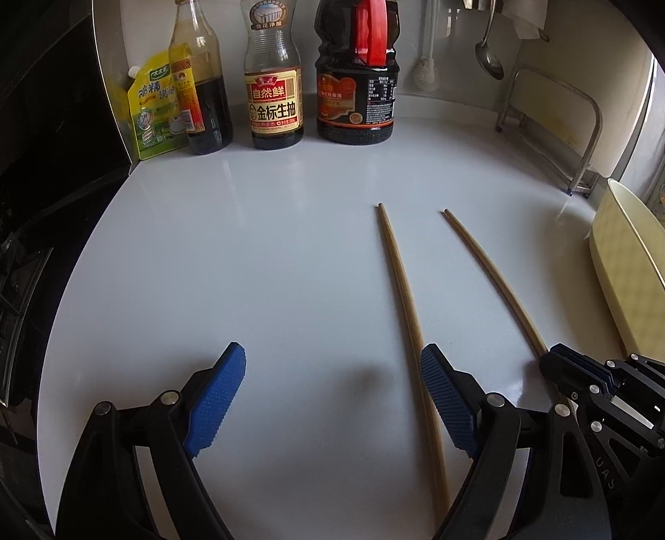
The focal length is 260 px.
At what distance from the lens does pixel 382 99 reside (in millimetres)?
245

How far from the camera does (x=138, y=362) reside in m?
0.124

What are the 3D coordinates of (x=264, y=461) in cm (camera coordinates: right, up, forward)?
(-3.3, -9.3, 9.7)

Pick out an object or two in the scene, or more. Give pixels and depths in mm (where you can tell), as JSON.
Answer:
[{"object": "yellow pouch", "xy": [154, 109], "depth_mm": 268}, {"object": "cream tray", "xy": [629, 282]}, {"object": "metal rack", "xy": [596, 128]}, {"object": "white counter", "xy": [270, 269], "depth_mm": 170}]

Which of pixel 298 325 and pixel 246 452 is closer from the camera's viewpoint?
pixel 246 452

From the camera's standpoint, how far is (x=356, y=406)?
11.7 cm

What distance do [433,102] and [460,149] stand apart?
0.445ft

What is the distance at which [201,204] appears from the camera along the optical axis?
22.0 cm

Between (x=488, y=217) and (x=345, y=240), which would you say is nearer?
(x=345, y=240)

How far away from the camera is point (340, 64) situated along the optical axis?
215 mm

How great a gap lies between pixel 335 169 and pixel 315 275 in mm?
135

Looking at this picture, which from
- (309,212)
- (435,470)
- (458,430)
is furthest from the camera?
(309,212)

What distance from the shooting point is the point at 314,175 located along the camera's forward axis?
24.3 centimetres

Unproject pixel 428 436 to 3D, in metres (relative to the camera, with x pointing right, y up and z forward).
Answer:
(0.049, -0.083, 0.105)

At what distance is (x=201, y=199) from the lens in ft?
0.737

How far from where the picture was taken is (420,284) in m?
0.163

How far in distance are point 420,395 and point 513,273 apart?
0.126 meters

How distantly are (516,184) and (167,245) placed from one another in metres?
0.389
